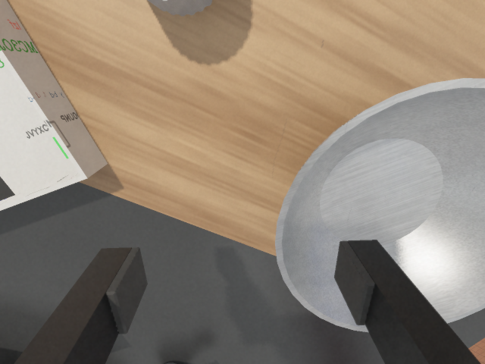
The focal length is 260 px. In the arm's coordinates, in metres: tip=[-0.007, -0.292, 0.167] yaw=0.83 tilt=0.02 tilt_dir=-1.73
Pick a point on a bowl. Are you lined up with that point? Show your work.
Bowl: at (395, 201)
Where the gripper would land: (240, 178)
Error right in the picture ≈ 0.089 m
Error up in the picture ≈ -0.015 m
Picture right, in the arm's axes = (cos(yaw), sin(yaw)) = (cos(0.83), sin(0.83)) = (0.675, 0.738)
Picture up, in the arm's axes = (-sin(yaw), cos(yaw)) = (-0.738, 0.675)
Move = error right × picture right + error up × picture up = 0.089 × (0.675, 0.738) + (-0.015) × (-0.738, 0.675) = (0.071, 0.056) m
New position = tip + move = (-0.007, -0.292) + (0.071, 0.056) = (0.064, -0.236) m
Length of the move = √(0.071² + 0.056²) = 0.090 m
Lined up (within 0.02 m)? 0.090 ≥ 0.02, so no
